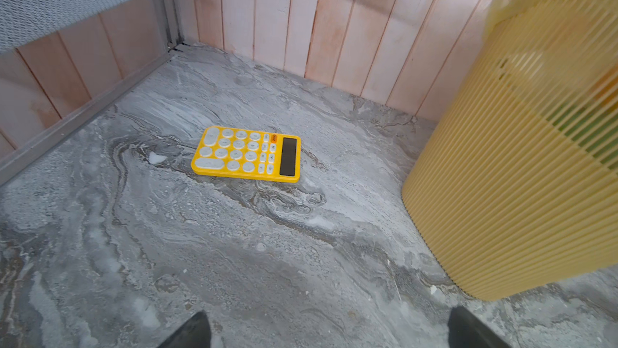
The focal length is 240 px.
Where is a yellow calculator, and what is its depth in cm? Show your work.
Pixel: (243, 154)
Edges: (196, 149), (300, 158)
Apparent size = √((300 - 196)² + (158 - 149)²) = 104 px
Real size ≈ 13.7 cm
Depth = focal length · real size / apparent size = 240 · 13.7 / 104 = 31.6 cm
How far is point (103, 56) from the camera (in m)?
0.39
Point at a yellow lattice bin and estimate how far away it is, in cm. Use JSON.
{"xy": [541, 193], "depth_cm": 20.0}
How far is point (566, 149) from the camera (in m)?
0.18
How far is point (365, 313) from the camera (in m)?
0.26
